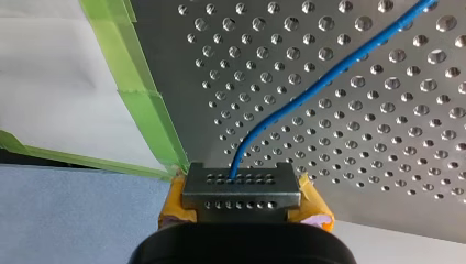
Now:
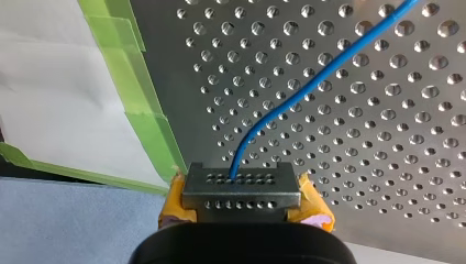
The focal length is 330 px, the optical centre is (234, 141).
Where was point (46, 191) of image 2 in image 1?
[42, 177]
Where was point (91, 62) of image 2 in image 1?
[81, 36]
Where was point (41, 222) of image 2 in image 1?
[38, 209]
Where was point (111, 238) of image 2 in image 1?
[109, 224]
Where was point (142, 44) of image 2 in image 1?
[133, 14]
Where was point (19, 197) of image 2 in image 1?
[14, 184]
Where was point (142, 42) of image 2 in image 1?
[133, 12]
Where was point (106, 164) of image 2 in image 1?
[101, 147]
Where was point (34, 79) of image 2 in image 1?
[23, 58]
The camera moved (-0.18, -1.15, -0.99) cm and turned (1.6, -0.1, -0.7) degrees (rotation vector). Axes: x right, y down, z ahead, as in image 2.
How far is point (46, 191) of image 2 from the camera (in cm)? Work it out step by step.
Same point in image 1: (42, 177)
Lens distortion: small
Without the rotation = (42, 177) rotated by (-1.6, 0.1, 0.7) degrees = (42, 184)
Disparity in y = 184 - 191 = -7 px, too small to triangulate
Depth ~ 49.8 cm
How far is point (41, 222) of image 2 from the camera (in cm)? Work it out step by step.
Same point in image 1: (38, 209)
Lens distortion: small
Without the rotation = (38, 209) rotated by (-1.6, 0.1, 0.7) degrees = (37, 216)
Disparity in y = 216 - 222 = -6 px, too small to triangulate
Depth ~ 54.2 cm
